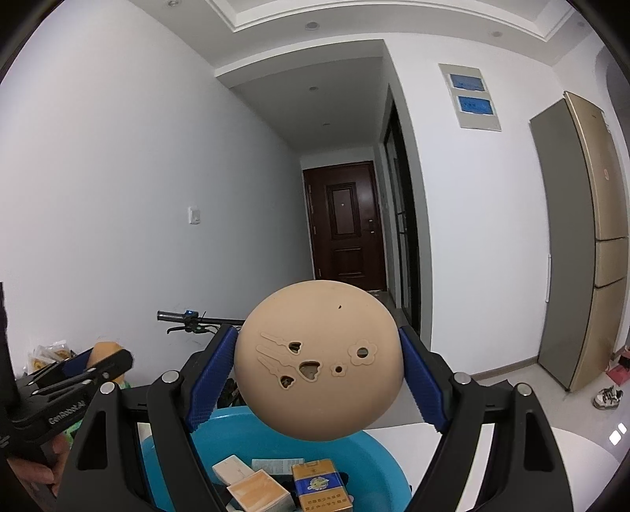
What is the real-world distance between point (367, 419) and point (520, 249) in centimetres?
161.8

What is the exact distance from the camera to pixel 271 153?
2532mm

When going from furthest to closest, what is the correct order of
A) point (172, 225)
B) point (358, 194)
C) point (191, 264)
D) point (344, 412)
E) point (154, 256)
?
point (358, 194)
point (191, 264)
point (172, 225)
point (154, 256)
point (344, 412)

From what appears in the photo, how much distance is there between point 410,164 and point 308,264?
8.790ft

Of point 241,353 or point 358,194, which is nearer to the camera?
point 241,353

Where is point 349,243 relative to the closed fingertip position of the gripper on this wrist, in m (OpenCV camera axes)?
(0.593, -0.365, 3.864)

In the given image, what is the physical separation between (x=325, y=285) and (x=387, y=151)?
10.226ft

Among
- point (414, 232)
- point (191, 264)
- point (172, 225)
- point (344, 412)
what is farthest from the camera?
point (414, 232)

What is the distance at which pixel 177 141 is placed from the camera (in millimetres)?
1039

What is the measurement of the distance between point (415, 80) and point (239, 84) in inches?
54.76

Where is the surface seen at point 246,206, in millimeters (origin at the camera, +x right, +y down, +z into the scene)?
(-545, -460, 1889)

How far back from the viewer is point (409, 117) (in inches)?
45.61

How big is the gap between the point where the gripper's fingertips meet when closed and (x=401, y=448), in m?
0.343

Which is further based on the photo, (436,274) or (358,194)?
(358,194)

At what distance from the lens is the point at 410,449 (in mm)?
284

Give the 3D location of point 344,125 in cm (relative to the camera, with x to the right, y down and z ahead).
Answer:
(40.1, -178.5, 275.0)

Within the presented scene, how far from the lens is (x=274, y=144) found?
2.663m

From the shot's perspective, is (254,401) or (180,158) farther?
(180,158)

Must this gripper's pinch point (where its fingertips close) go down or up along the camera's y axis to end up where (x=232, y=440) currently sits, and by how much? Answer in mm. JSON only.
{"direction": "down", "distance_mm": 238}

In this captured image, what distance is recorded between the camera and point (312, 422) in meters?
0.080

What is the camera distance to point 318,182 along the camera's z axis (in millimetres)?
3954

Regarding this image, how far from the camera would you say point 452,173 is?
1.139 m

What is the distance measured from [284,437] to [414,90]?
166.2 cm

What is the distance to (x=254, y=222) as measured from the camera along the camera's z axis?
200.6cm

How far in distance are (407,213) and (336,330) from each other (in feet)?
7.575

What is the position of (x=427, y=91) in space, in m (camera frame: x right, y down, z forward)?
(0.690, -1.045, 1.074)

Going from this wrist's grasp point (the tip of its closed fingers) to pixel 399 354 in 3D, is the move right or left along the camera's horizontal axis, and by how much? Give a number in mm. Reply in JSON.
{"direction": "right", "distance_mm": 35}
